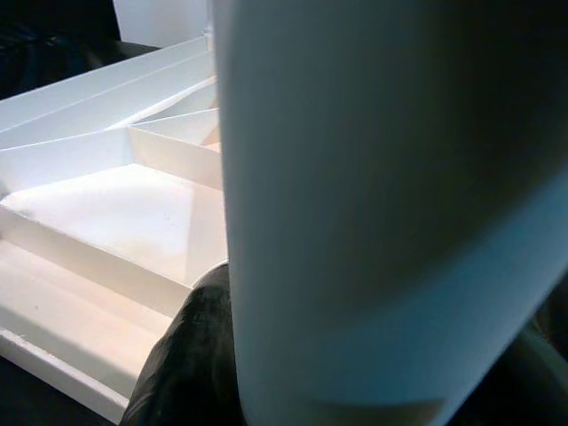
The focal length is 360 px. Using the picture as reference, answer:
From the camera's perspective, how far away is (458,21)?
43mm

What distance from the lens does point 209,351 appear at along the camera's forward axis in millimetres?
62

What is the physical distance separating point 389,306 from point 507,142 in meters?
0.028

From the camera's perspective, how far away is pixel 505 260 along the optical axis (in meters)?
0.065

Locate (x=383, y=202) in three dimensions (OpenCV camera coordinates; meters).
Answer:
(0.014, -0.001, 0.051)

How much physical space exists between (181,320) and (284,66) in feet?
0.176

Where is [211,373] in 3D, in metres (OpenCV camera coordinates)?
(-0.012, 0.027, 0.060)

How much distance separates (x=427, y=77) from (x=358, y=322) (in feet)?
0.120

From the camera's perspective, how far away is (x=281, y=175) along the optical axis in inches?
2.43

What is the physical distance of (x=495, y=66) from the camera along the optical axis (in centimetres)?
4.4

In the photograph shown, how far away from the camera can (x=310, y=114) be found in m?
0.055

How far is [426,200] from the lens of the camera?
0.167ft

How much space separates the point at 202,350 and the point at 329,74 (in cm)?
4.9

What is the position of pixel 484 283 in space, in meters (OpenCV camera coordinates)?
(0.035, 0.013, 0.064)

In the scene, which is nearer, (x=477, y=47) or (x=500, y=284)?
(x=477, y=47)

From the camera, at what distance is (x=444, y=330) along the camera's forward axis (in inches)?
2.38

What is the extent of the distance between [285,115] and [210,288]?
1.66 inches

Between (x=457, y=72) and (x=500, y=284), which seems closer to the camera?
(x=457, y=72)

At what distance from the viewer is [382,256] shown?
54 mm

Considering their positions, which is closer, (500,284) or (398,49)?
(398,49)
